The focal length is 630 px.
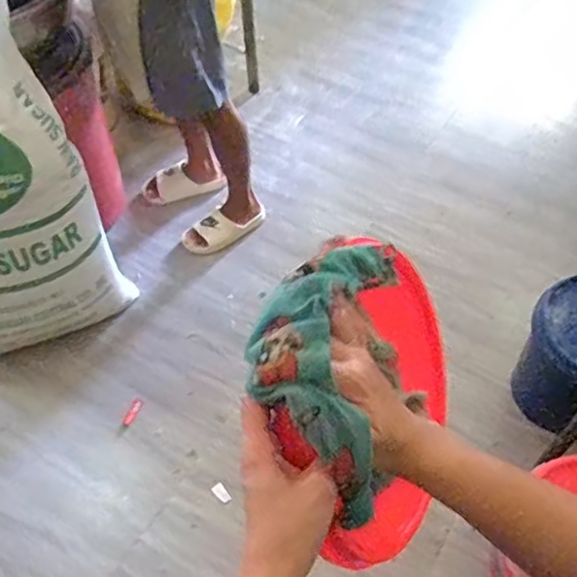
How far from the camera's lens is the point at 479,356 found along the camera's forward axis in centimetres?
162.6

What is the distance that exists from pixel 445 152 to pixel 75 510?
1531 millimetres

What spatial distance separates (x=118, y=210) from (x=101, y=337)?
0.486 meters

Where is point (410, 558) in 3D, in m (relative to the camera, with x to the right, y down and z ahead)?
(0.270, 0.598, 1.353)

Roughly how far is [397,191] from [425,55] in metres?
0.789

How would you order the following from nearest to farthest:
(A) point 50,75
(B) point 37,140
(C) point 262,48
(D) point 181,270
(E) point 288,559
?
(E) point 288,559
(B) point 37,140
(A) point 50,75
(D) point 181,270
(C) point 262,48

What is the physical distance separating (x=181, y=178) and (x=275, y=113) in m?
0.520

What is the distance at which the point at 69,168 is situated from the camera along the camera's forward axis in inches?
56.37

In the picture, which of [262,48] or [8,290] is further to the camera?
[262,48]

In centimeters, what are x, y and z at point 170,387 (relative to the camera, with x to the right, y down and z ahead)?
(-31.1, 26.1, 166.2)

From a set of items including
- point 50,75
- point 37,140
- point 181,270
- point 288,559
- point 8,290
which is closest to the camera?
point 288,559

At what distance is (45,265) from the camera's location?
1491mm

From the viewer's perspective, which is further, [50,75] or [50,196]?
[50,75]

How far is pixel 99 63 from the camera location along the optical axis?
81.39 inches

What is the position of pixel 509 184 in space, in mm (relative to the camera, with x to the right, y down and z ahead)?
(717, -338, 2036)

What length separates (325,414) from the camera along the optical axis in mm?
406

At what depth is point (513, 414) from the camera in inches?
61.30

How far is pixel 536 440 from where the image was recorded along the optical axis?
1.539m

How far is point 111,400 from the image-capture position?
63.79 inches

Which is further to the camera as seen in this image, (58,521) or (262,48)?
(262,48)

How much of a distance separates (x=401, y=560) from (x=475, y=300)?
2.411ft

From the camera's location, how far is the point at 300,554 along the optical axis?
0.407 meters

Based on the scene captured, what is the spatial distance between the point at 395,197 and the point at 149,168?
2.938ft
